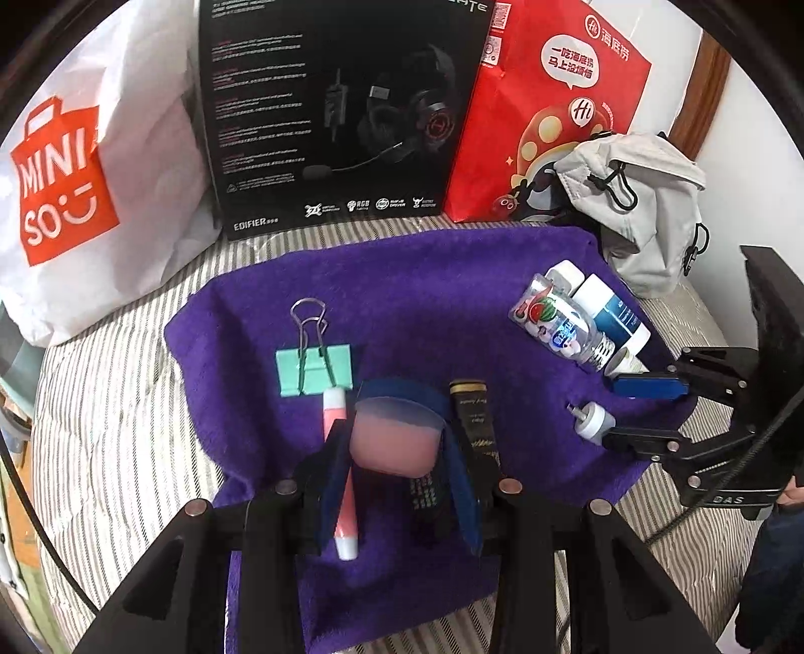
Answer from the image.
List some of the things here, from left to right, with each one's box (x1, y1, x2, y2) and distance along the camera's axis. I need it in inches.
purple towel: [165, 228, 694, 654]; 8.5 in
mint green binder clip: [275, 298, 353, 397]; 6.4 in
pink tube: [323, 388, 358, 561]; 4.8 in
black tube: [450, 380, 500, 466]; 6.8 in
clear plastic bottle: [510, 274, 615, 371]; 7.8 in

